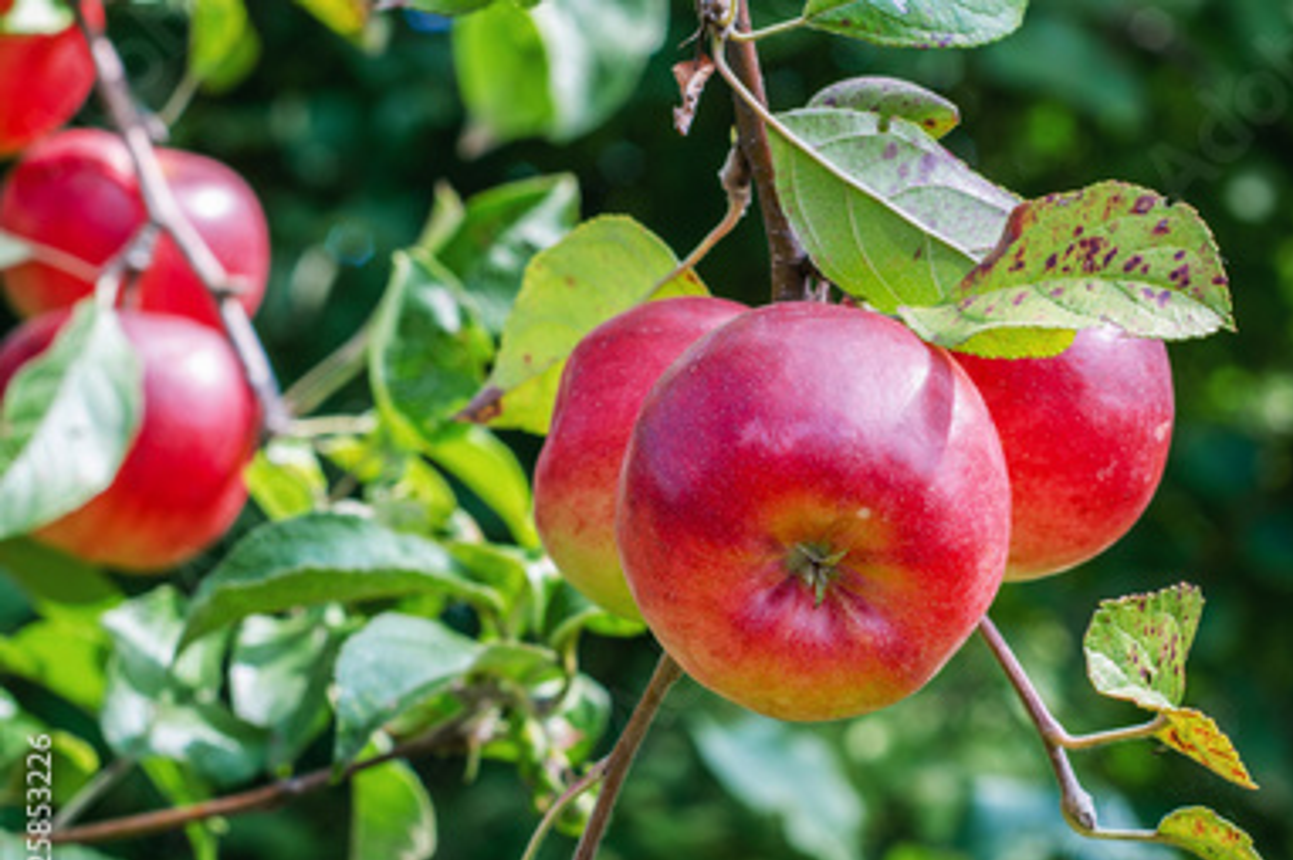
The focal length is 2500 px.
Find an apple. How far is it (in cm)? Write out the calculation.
Pixel: (814, 509)
Edges: (810, 719), (817, 306)
Apparent size = √((817 − 810)² + (719 − 306)²) = 413 px
Physical size ≈ 6.7 cm
Depth = focal length × physical size / apparent size = 2500 × 6.7 / 413 = 40.6 cm
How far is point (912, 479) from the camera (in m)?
0.402
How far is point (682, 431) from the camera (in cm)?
40.3
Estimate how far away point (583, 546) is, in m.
0.463
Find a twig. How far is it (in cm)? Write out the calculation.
Pixel: (258, 793)
Edges: (55, 841), (468, 733)
Apparent size = √((468 − 55)² + (841 − 733)²) = 427 px
Physical size ≈ 9.8 cm
Depth = focal length × physical size / apparent size = 2500 × 9.8 / 427 = 57.4 cm
